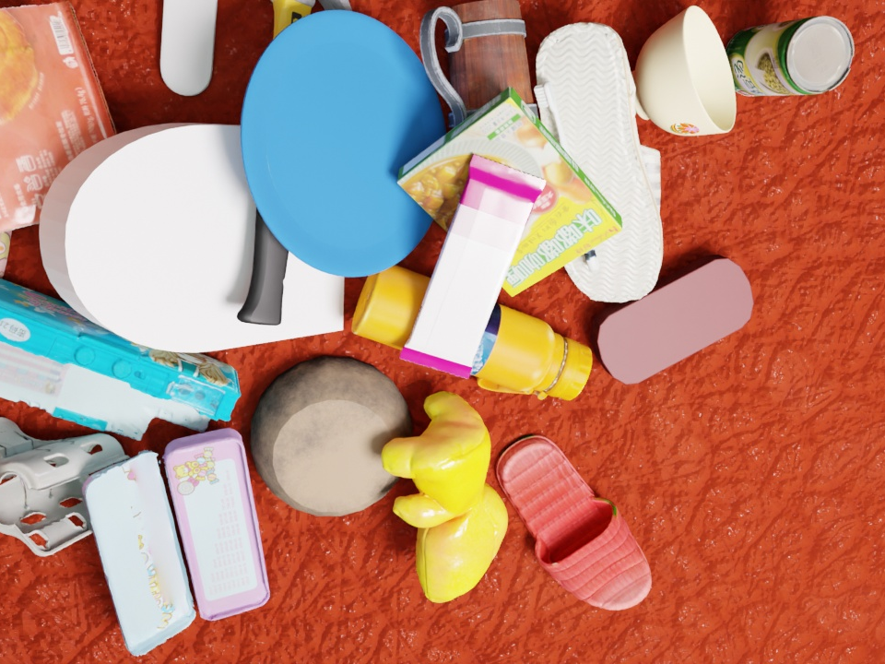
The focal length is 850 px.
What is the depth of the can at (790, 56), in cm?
79.4
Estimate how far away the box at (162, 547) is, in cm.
81.4
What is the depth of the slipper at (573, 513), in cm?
92.2
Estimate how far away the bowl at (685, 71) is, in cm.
79.9
